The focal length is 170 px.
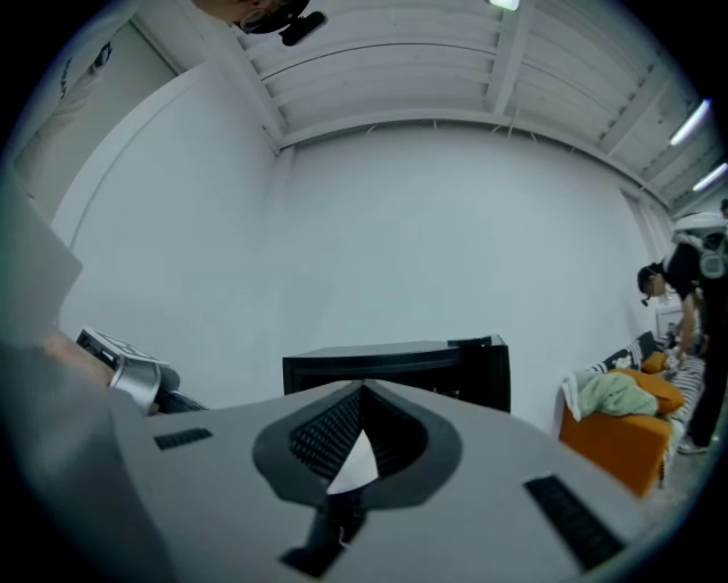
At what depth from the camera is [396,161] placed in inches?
40.82

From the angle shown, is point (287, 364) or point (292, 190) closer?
point (287, 364)

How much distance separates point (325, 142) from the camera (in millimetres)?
1172

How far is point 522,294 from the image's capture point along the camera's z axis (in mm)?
775

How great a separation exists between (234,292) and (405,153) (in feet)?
4.773

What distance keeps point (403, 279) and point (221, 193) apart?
3.625 feet

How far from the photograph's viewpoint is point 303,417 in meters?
0.060

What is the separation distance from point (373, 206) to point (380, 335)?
29.60 inches

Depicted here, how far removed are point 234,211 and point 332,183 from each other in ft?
2.138

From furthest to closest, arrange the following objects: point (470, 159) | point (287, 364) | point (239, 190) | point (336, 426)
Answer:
point (470, 159) → point (239, 190) → point (287, 364) → point (336, 426)

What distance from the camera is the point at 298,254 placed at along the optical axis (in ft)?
3.207

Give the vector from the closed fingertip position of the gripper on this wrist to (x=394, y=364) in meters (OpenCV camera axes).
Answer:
(0.056, 0.070, 0.171)

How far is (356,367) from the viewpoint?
0.279 metres

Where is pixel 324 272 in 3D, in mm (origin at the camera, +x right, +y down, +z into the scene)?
(-228, -112, 939)

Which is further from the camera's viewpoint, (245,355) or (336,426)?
(245,355)

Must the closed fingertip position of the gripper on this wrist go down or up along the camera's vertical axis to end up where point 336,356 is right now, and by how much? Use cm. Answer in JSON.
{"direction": "down", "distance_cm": 5.8}

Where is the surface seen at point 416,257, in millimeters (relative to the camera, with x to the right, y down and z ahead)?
(276, -188, 893)

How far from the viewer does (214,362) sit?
61.8cm

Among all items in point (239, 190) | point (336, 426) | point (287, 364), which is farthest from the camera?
point (239, 190)

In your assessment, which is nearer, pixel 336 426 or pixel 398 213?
pixel 336 426

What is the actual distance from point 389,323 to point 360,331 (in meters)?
0.155

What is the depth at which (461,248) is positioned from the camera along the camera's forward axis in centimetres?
87.2

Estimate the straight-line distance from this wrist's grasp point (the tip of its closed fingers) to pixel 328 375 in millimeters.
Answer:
203

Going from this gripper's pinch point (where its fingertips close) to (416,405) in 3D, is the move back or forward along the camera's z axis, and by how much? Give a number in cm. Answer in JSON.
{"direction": "back", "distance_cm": 3.6}

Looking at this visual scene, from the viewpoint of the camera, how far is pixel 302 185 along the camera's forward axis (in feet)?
3.581

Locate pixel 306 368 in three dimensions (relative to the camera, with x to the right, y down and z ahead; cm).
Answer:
(-10.4, 13.4, 28.1)

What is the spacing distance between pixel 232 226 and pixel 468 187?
4.805 ft
